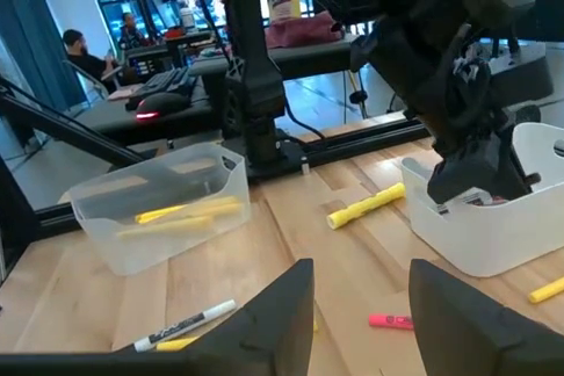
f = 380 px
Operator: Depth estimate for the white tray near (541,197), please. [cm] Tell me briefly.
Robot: Somewhere near 31.3 cm.
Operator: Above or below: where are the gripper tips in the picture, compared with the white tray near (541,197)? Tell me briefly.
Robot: In the picture, the gripper tips are below the white tray near (541,197).
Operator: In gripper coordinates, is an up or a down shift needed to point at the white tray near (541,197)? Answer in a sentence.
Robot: It's down.
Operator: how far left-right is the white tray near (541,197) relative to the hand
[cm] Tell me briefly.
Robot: Roughly 16.7 cm to the right.
